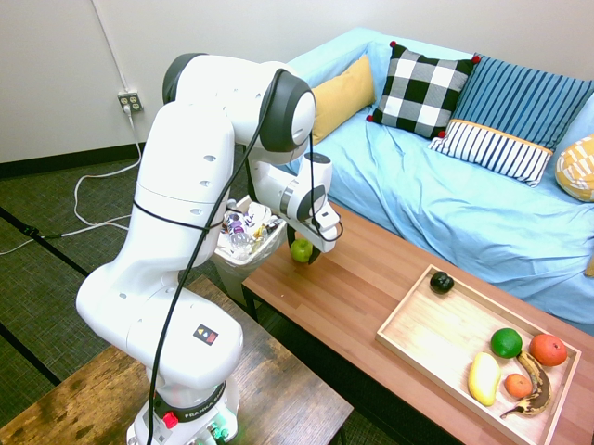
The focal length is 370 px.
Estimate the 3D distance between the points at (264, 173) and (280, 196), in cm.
6.7
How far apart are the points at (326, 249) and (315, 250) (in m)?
0.060
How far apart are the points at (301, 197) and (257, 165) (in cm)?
12.8
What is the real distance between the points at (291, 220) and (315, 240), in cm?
10.0
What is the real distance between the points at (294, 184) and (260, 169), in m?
0.096
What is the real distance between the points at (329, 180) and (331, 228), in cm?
13.7
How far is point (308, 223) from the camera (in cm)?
102.7
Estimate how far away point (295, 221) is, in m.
1.066
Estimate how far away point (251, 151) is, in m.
0.767
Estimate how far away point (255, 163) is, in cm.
79.5
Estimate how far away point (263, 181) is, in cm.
86.6
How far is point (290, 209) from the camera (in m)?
0.869
